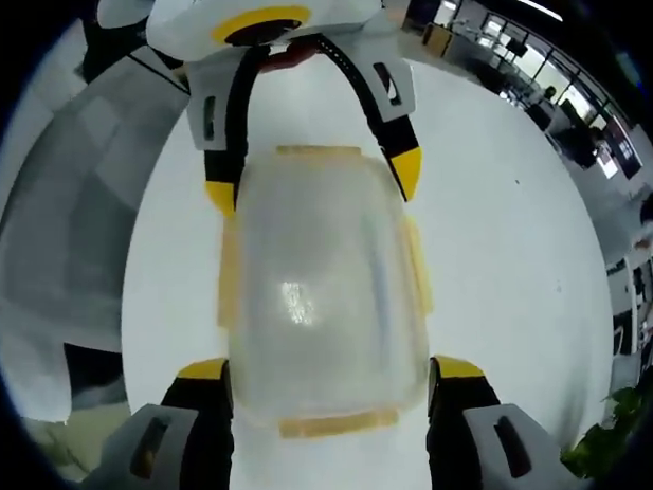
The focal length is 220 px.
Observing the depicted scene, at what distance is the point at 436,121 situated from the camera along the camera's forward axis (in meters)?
0.32

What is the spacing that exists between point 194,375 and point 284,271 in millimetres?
93

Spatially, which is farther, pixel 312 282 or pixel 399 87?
pixel 312 282

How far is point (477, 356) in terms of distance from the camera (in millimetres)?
173

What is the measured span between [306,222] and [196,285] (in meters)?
0.12

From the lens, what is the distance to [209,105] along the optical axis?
10.0 cm

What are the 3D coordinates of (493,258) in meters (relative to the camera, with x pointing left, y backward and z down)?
(-0.205, -0.220, 0.015)

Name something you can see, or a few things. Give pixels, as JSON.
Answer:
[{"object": "lid", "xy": [320, 290]}]

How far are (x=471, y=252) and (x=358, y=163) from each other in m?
0.16

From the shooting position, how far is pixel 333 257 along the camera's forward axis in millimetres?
160

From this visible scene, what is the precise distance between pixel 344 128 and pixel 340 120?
0.067 feet

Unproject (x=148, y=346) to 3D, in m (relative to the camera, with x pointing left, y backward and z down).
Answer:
(0.170, -0.147, 0.094)

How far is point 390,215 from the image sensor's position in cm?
17.9

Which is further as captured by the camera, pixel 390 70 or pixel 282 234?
pixel 282 234

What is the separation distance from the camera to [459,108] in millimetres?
368

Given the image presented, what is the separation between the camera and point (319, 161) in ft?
0.60

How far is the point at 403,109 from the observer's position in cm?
10.1

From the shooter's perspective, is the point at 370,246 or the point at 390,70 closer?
the point at 390,70
